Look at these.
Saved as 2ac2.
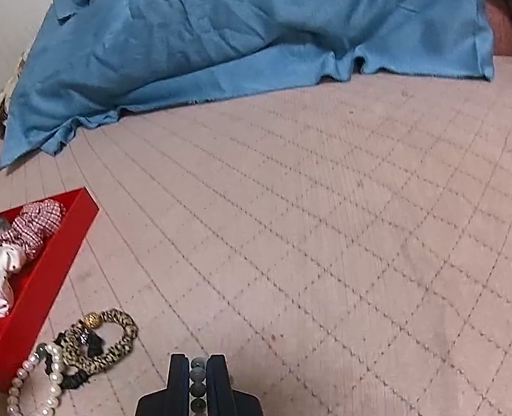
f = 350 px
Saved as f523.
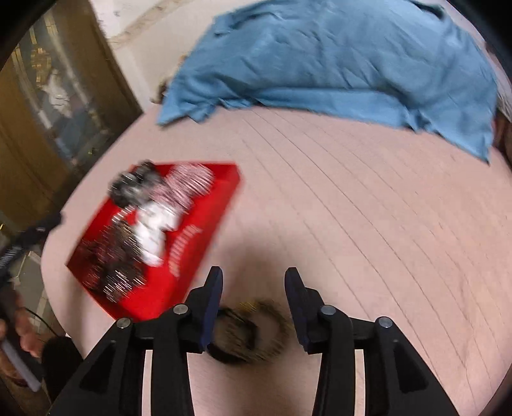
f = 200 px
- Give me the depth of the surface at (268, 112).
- about 40.4 cm
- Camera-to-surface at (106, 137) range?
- about 81.5 cm
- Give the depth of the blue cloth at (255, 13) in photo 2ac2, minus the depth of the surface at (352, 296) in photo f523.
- 33.4 cm
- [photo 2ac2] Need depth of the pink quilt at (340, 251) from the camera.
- about 25.1 cm
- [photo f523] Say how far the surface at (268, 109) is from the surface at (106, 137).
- about 98.3 cm
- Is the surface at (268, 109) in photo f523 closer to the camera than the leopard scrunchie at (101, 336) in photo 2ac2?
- nope
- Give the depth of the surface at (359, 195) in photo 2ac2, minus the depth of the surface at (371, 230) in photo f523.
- 10.4 cm
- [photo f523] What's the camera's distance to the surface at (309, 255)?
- about 19.0 cm
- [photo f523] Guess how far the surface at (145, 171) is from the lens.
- about 27.4 cm
